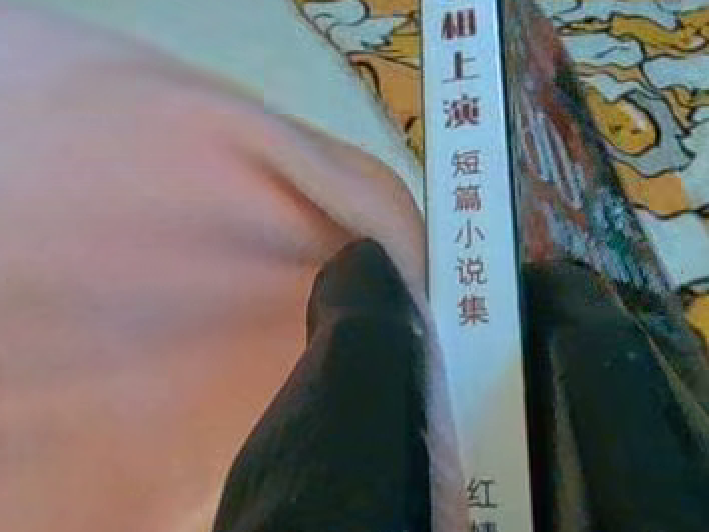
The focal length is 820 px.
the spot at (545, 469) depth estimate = 7.5 cm
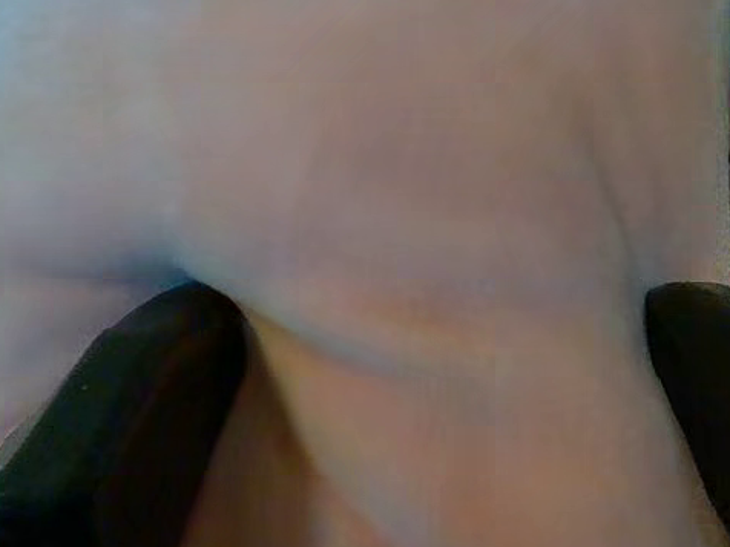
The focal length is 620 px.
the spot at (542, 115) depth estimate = 9.3 cm
